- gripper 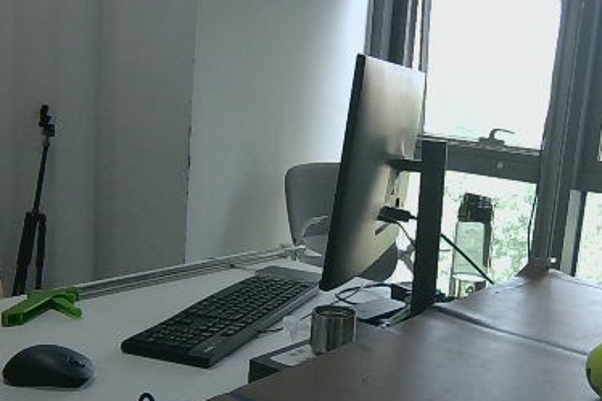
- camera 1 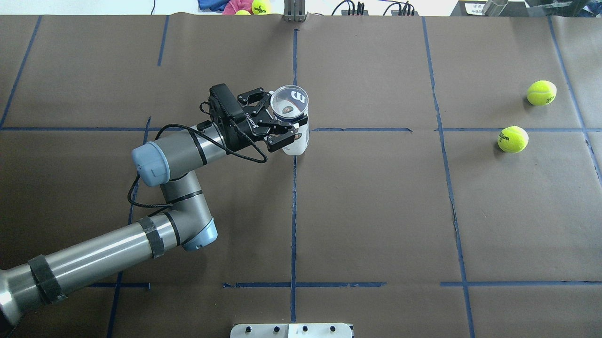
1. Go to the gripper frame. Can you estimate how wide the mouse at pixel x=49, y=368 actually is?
2.2 inches wide.
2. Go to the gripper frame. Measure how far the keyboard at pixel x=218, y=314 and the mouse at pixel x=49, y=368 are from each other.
roughly 12.4 inches
